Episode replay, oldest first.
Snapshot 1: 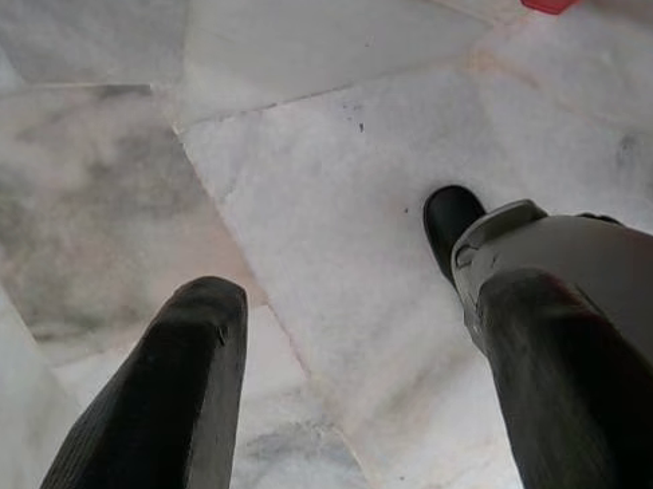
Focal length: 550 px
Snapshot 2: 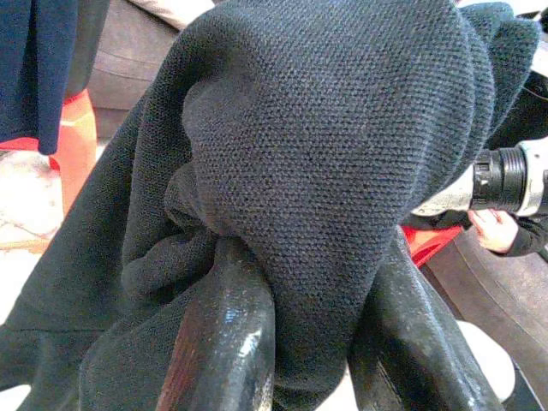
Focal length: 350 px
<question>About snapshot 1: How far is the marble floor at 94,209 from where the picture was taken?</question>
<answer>0.653 m</answer>
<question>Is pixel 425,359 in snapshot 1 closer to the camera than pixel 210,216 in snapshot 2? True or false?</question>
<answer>false</answer>
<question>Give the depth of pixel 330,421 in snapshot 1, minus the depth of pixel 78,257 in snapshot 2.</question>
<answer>0.517 m</answer>
